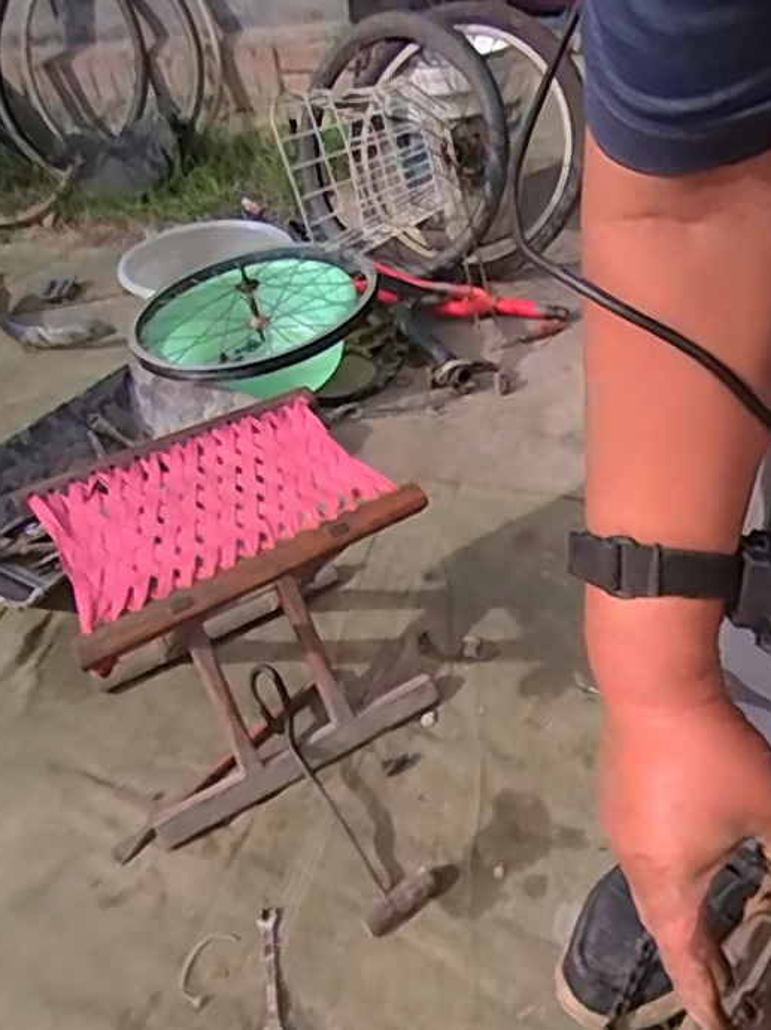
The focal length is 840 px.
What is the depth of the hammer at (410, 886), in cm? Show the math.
Edges: (248, 679), (426, 903)
Physical size across the view ≈ 28.8 cm
Size in the image = sqrt((426 - 248)^2 + (903 - 679)^2) = 286 px
Distance from the camera = focal length * physical size / size in the image = 840 * 28.8 / 286 = 84.6 cm
